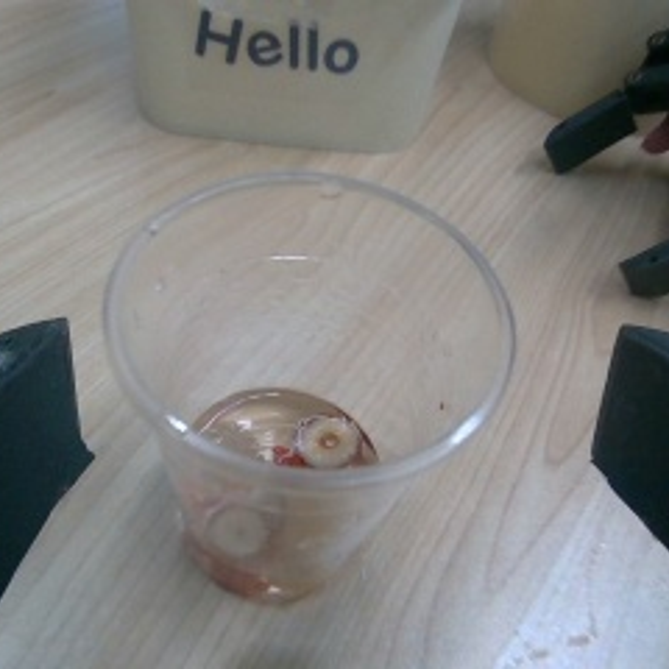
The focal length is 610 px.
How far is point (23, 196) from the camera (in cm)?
25.3
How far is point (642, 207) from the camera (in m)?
0.289
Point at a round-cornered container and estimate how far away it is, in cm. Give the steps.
Location: (291, 73)
Opposite edges: (137, 76), (436, 76)
Apparent span = 436 − 137 = 299 px
True span ≈ 13.5 cm
Depth = focal length × true span / apparent span = 610 × 13.5 / 299 = 27.5 cm
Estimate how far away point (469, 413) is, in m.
0.104
